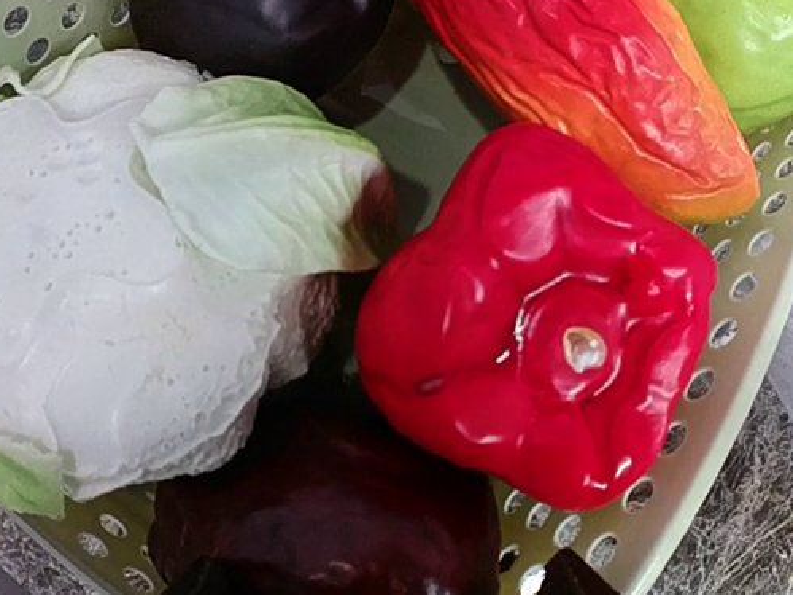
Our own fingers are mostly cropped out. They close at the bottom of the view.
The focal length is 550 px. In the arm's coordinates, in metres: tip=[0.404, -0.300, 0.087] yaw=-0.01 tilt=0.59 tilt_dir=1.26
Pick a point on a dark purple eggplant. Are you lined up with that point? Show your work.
Dark purple eggplant: pixel (353, 543)
Going straight down, the gripper lands at: (387, 584)
Gap right in the picture ~ -0.007 m
Gap up in the picture ~ 0.010 m
Picture right, in the arm's axes = (cos(yaw), sin(yaw)) = (cos(-0.01), sin(-0.01)) = (1.000, -0.010)
Picture up, in the arm's axes = (-sin(yaw), cos(yaw)) = (0.010, 1.000)
Move = gap right * picture right + gap up * picture up = -0.007 * (1.000, -0.010) + 0.010 * (0.010, 1.000) = (-0.007, 0.010) m
New position = tip + move = (0.404, -0.300) + (-0.007, 0.010) = (0.397, -0.290) m
Length of the move = sqrt((-0.007)**2 + 0.010**2) = 0.012 m
Lined up (within 0.02 m)? 0.012 < 0.02, so yes
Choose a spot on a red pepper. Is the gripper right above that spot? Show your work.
Red pepper: pixel (531, 336)
Going straight down, the gripper lands at: (387, 584)
Gap right in the picture ~ 0.024 m
Gap up in the picture ~ 0.046 m
Picture right, in the arm's axes = (cos(yaw), sin(yaw)) = (cos(-0.01), sin(-0.01)) = (1.000, -0.010)
Picture up, in the arm's axes = (-sin(yaw), cos(yaw)) = (0.010, 1.000)
Move = gap right * picture right + gap up * picture up = 0.024 * (1.000, -0.010) + 0.046 * (0.010, 1.000) = (0.024, 0.046) m
New position = tip + move = (0.404, -0.300) + (0.024, 0.046) = (0.428, -0.254) m
Length of the move = sqrt(0.024**2 + 0.046**2) = 0.052 m
Lined up (within 0.02 m)? 0.052 >= 0.02, so no
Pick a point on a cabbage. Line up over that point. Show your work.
Cabbage: pixel (199, 228)
Going straight down, the gripper lands at: (387, 584)
Gap right in the picture ~ -0.034 m
Gap up in the picture ~ 0.066 m
Picture right, in the arm's axes = (cos(yaw), sin(yaw)) = (cos(-0.01), sin(-0.01)) = (1.000, -0.010)
Picture up, in the arm's axes = (-sin(yaw), cos(yaw)) = (0.010, 1.000)
Move = gap right * picture right + gap up * picture up = -0.034 * (1.000, -0.010) + 0.066 * (0.010, 1.000) = (-0.033, 0.066) m
New position = tip + move = (0.404, -0.300) + (-0.033, 0.066) = (0.371, -0.234) m
Length of the move = sqrt((-0.033)**2 + 0.066**2) = 0.074 m
Lined up already (within 0.02 m)? 0.074 >= 0.02, so no
